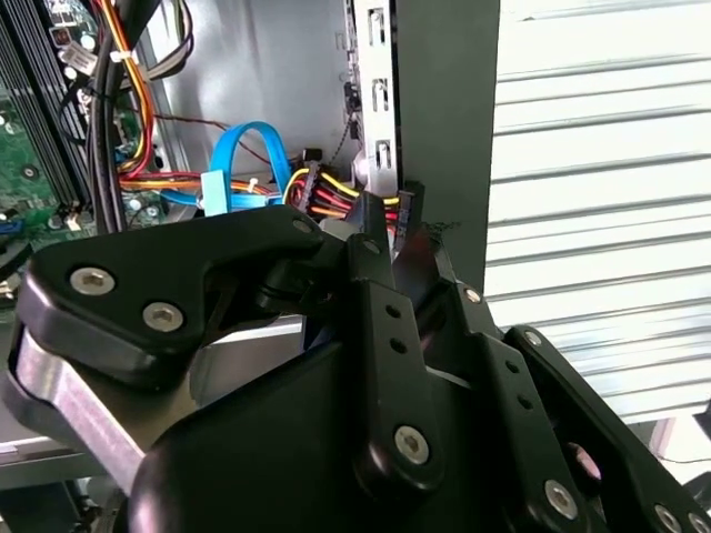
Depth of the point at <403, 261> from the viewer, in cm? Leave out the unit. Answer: 15.1
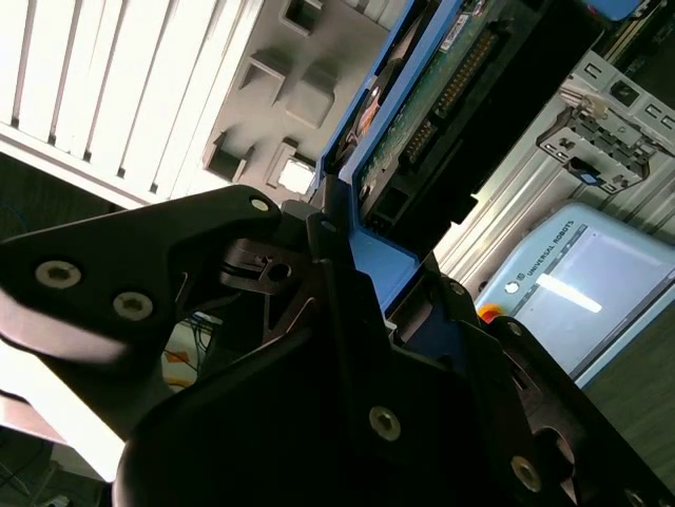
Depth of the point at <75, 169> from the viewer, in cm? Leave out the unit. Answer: 48.4
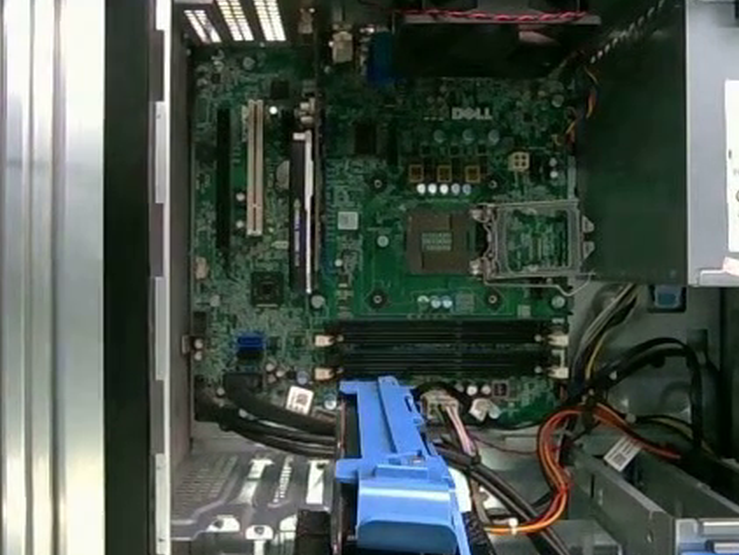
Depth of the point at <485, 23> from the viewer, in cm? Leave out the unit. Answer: 30.9
